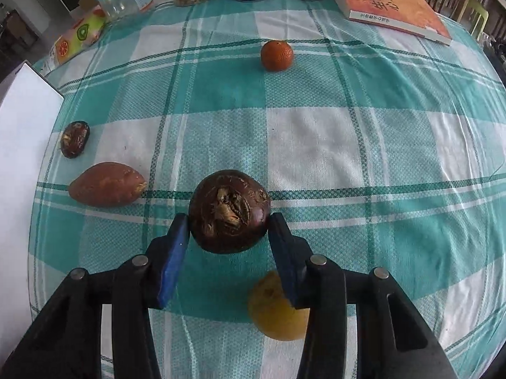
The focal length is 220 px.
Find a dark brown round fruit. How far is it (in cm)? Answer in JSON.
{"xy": [229, 211], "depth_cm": 10.8}
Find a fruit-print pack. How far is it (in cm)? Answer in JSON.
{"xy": [79, 36], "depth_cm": 28.7}
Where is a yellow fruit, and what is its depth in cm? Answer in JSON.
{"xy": [276, 309], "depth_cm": 9.2}
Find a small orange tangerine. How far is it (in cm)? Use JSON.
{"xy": [277, 55], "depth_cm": 18.2}
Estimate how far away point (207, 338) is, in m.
0.123
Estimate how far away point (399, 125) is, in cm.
15.2
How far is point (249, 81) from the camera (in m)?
0.199
